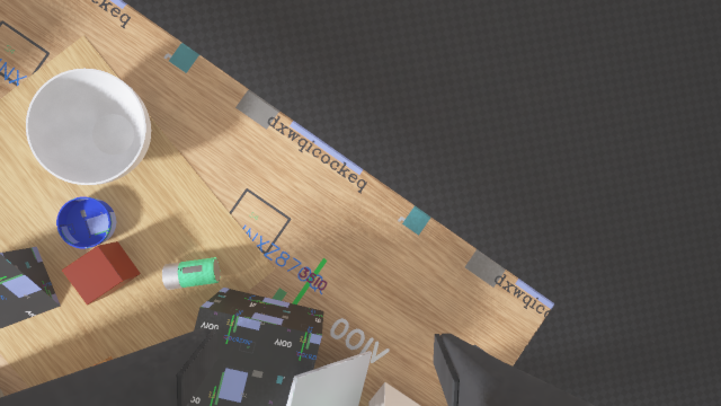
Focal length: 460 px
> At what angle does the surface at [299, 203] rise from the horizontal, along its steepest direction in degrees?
0 deg
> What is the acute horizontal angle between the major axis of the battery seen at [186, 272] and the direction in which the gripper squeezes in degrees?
9 deg
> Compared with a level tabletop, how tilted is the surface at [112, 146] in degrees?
0 deg
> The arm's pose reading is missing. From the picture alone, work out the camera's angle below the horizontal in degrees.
86 deg
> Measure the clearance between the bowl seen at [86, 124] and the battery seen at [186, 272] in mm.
94 millimeters
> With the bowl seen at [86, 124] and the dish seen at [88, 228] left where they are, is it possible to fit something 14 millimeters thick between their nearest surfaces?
Yes
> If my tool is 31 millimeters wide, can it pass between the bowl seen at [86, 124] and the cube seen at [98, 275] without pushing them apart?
Yes
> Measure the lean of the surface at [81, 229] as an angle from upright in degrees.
90 deg
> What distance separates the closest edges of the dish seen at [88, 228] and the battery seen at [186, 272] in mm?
63 millimeters
